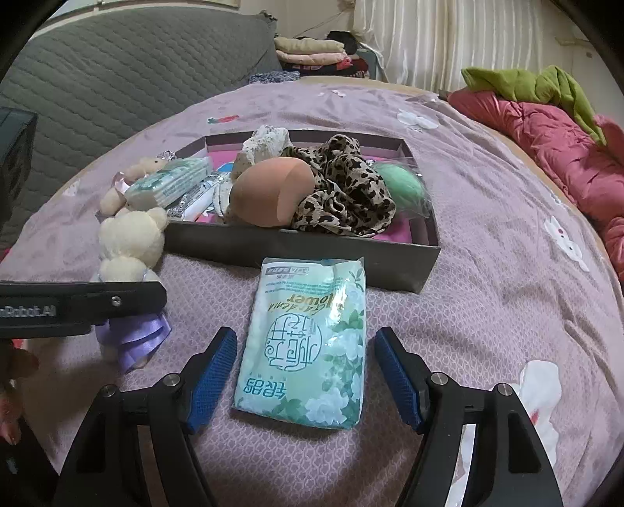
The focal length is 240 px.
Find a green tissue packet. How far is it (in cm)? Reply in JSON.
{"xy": [308, 343], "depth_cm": 9.1}
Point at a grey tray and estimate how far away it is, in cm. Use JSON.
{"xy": [304, 250], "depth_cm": 13.4}
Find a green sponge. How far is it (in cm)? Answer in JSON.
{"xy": [402, 187], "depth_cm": 15.0}
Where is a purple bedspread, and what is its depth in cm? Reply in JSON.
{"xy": [488, 242], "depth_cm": 17.0}
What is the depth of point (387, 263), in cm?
12.9
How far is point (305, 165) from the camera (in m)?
0.12
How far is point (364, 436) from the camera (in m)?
0.09
